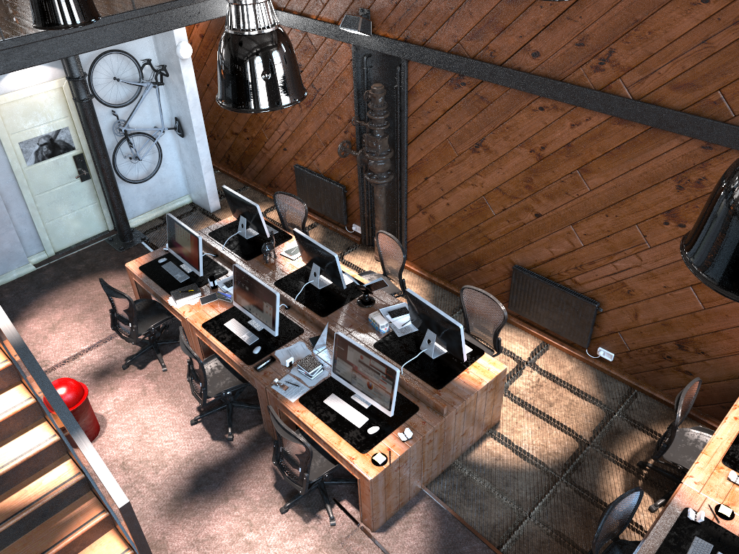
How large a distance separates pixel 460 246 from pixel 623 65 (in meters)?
2.87

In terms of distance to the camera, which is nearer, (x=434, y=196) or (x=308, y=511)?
(x=308, y=511)

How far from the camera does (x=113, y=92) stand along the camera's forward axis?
8430 mm

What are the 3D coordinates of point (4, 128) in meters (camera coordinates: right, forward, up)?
(-4.43, 7.76, 1.81)

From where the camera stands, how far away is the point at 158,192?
9533 millimetres

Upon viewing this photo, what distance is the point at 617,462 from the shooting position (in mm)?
5871

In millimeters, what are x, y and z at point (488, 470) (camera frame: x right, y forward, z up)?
(1089, 5837, -1767)

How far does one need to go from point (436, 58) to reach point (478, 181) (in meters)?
1.35

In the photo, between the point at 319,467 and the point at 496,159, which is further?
the point at 496,159

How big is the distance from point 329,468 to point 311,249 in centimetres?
233

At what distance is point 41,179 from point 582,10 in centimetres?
685

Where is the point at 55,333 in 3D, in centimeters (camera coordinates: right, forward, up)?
(-370, 755, -67)

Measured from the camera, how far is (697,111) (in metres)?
4.97

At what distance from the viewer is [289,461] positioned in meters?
5.24

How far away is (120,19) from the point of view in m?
6.75

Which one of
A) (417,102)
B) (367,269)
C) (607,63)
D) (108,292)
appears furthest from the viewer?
(367,269)

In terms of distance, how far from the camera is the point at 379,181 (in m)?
7.70

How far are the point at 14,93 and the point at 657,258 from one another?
7.41m

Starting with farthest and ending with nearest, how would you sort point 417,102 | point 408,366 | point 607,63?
point 417,102
point 408,366
point 607,63

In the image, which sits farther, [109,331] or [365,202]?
[365,202]

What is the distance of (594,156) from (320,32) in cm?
361

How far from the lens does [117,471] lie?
19.5ft

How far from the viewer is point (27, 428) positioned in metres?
4.96
